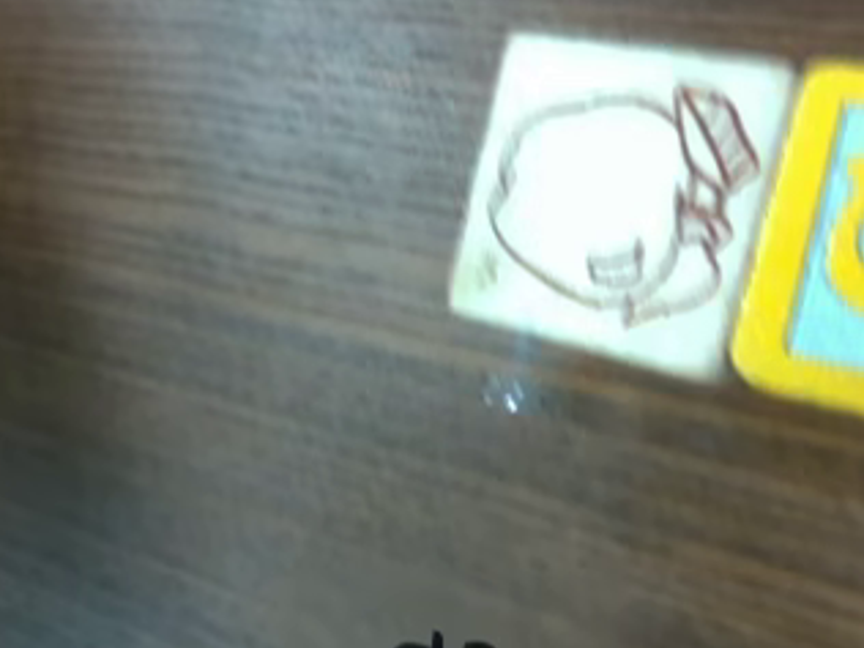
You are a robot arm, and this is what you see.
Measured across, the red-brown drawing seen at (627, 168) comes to 2.5 cm.
